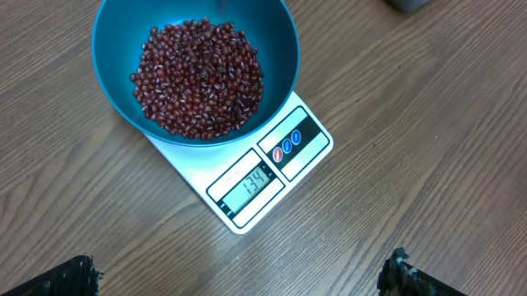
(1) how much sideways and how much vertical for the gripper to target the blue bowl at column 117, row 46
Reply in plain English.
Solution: The move is 11.1 centimetres to the left and 5.2 centimetres up.
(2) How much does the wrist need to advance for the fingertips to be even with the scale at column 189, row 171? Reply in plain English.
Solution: Around 20.1 centimetres to go.
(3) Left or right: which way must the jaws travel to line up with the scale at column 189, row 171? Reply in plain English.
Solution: The scale at column 189, row 171? left.
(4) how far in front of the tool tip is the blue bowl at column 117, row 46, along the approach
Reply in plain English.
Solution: 21.2 centimetres in the pointing direction.
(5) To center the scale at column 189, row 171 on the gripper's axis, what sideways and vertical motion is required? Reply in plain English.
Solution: In gripper coordinates, pointing the fingers straight at the scale at column 189, row 171 calls for a shift of 5.5 centimetres to the left and 6.6 centimetres down.
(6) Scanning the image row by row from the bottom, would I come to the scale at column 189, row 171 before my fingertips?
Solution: No.
